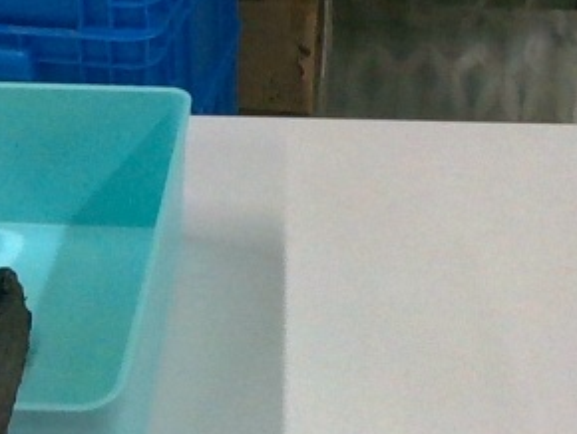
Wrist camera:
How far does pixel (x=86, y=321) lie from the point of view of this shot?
About 0.455 metres.
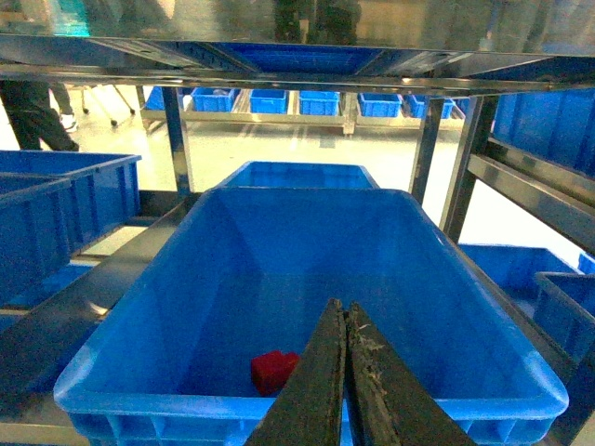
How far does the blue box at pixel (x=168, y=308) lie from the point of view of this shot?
About 0.391 metres.
